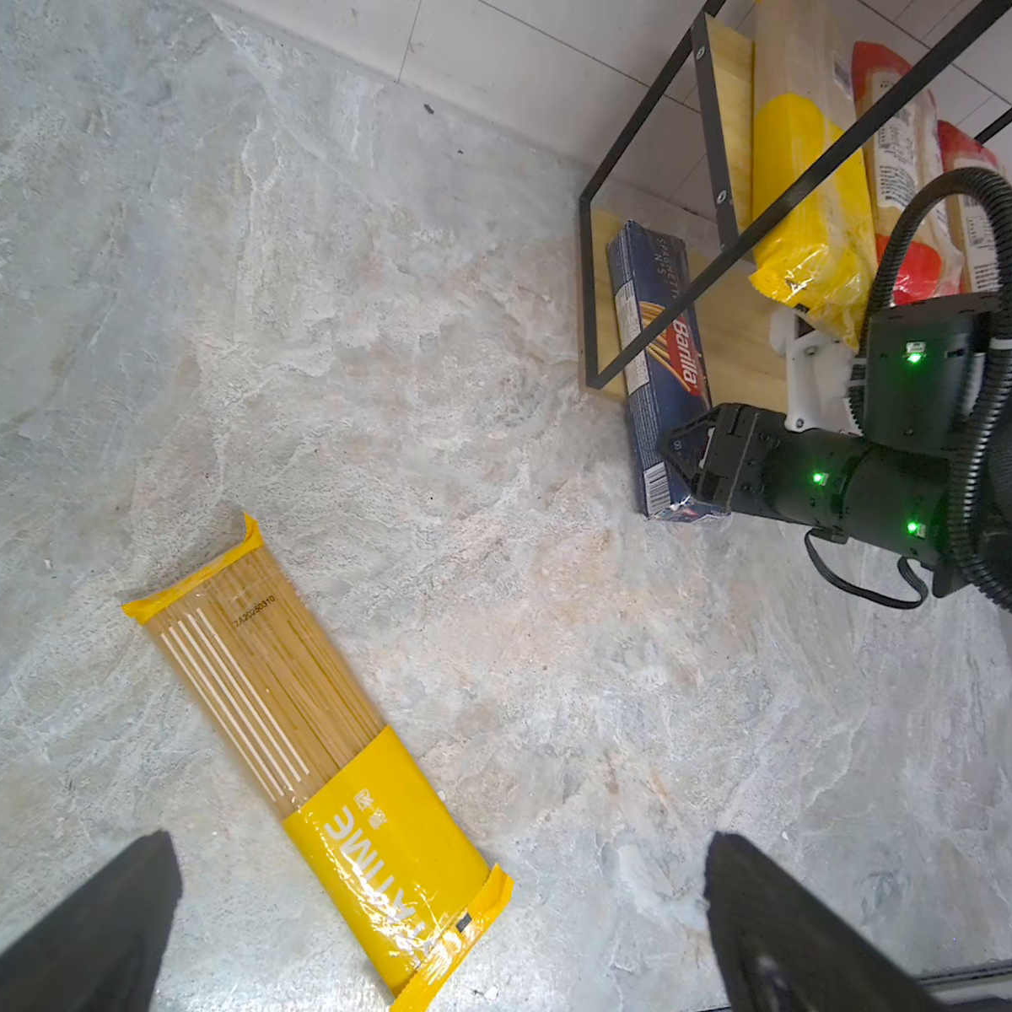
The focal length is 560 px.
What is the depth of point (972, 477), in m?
0.255
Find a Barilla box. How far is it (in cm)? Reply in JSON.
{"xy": [667, 388], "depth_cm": 48.9}
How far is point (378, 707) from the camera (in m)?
0.369
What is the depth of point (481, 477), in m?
0.447
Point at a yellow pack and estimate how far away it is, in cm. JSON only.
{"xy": [420, 897], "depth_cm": 32.3}
